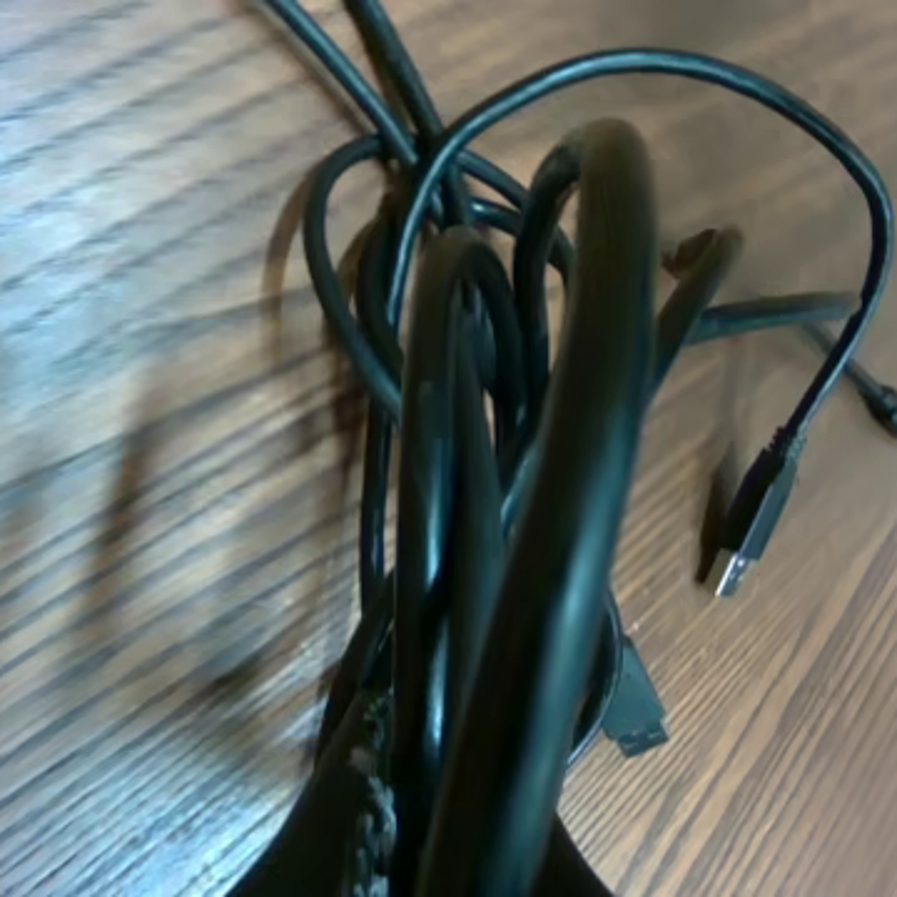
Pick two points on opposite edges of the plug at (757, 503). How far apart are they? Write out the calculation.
Actual size ≈ 4.4 cm
Opposite edges: (717, 595), (783, 447)
Apparent size = √((783 - 717)² + (595 - 447)²) = 162 px
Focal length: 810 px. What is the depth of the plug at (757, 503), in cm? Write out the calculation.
Depth = focal length · actual size / apparent size = 810 · 4.4 / 162 = 22.0 cm
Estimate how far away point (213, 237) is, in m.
0.139
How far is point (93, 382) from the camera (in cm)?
12.8
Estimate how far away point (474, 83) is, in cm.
17.0
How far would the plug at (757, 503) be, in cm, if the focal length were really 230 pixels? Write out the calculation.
Depth = focal length · actual size / apparent size = 230 · 4.4 / 162 = 6.2 cm
